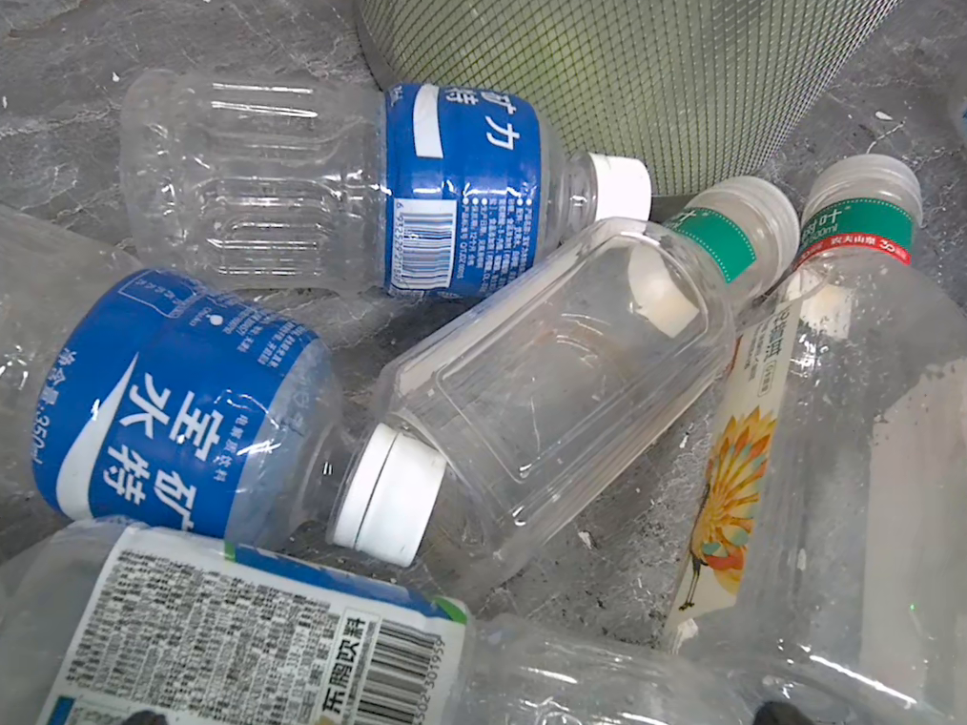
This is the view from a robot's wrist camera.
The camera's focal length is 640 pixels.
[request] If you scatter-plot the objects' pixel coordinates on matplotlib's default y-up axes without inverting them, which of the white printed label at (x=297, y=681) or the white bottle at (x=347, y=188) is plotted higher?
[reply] the white printed label
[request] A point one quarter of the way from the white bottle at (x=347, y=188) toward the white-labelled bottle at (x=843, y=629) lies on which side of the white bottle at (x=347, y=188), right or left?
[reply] right
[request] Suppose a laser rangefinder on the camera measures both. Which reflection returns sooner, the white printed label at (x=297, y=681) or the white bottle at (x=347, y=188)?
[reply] the white printed label
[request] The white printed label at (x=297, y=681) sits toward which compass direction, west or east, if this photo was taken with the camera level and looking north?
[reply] west
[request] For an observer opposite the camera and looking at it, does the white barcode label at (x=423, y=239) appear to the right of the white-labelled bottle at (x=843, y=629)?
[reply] yes
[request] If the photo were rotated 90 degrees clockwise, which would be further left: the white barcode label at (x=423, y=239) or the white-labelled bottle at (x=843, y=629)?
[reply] the white-labelled bottle
